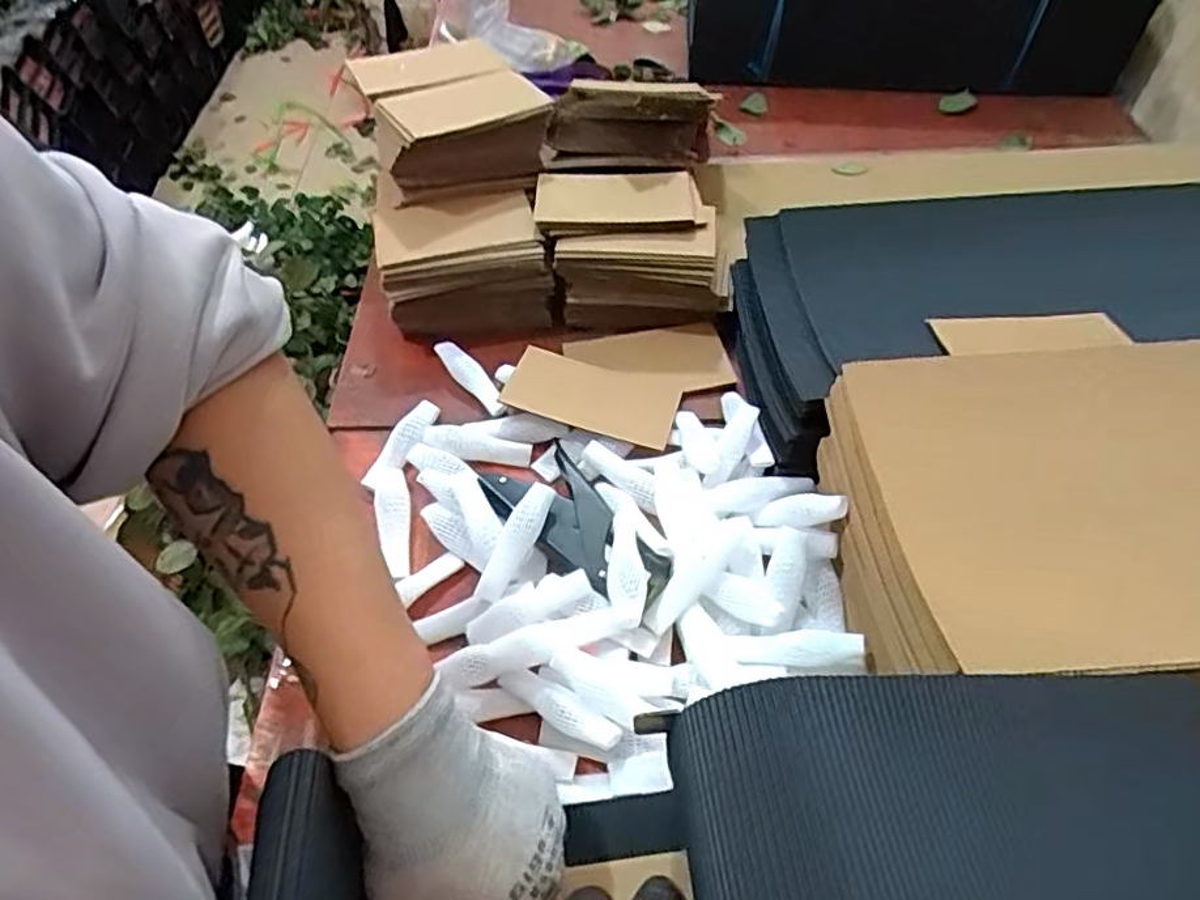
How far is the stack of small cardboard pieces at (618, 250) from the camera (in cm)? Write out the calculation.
Endpoints: (534, 219), (716, 219)
Actual size ≈ 16.7 cm
Apparent size = 716 - 534 = 182 px
Focal length ≈ 730 px
Depth = focal length × actual size / apparent size = 730 × 16.7 / 182 = 67.0 cm
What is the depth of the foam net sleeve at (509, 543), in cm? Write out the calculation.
Endpoints: (542, 483), (488, 603)
Actual size ≈ 9.2 cm
Apparent size = √((542 - 488)² + (603 - 483)²) = 132 px
Depth = focal length × actual size / apparent size = 730 × 9.2 / 132 = 50.9 cm
